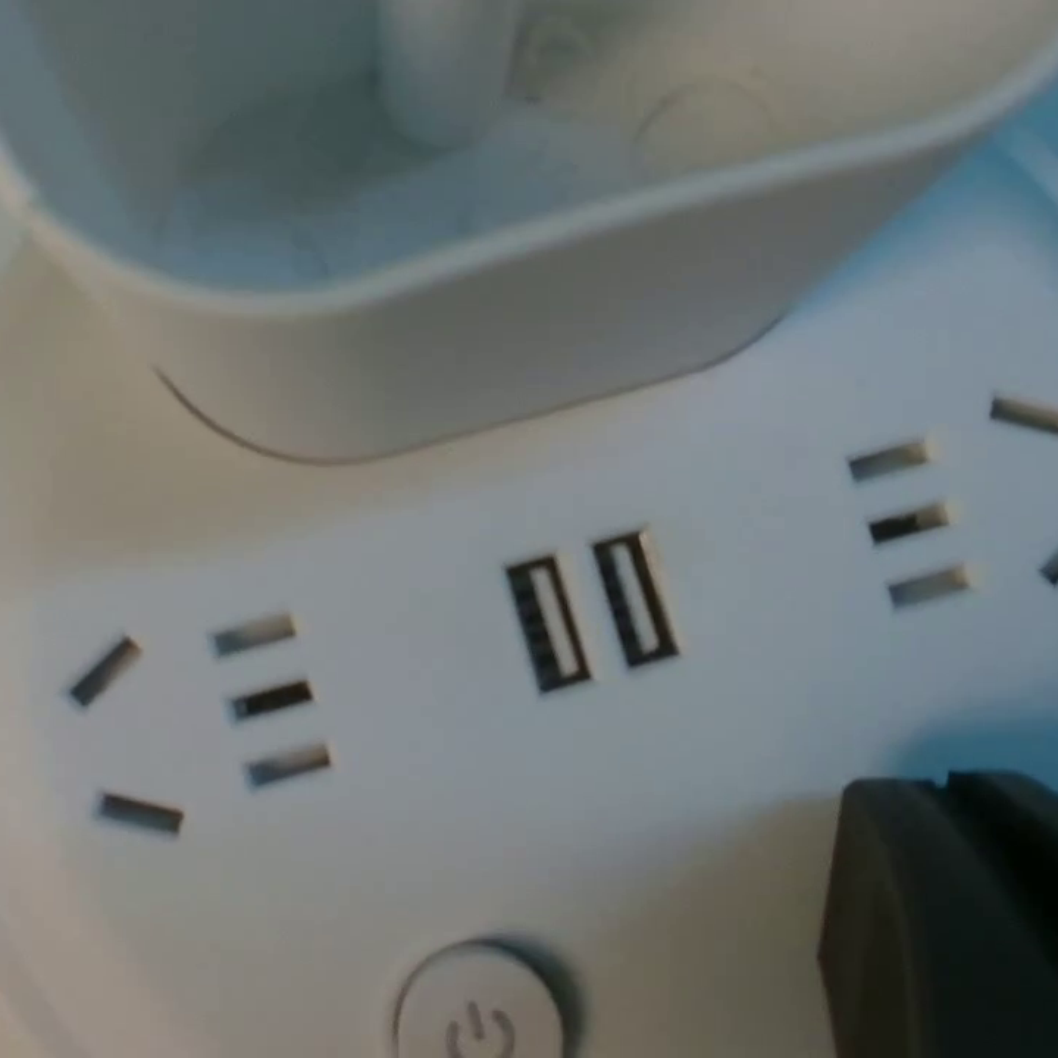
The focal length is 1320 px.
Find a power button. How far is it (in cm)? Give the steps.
Location: (481, 1011)
Edge pixels: (400, 1000), (554, 1000)
Size in the image = 554 - 400 = 154 px
Actual size ≈ 1.5 cm
Distance = focal length × actual size / size in the image = 1320 × 1.5 / 154 = 12.9 cm
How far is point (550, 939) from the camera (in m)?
0.131
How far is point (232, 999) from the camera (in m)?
0.131
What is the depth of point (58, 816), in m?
0.142
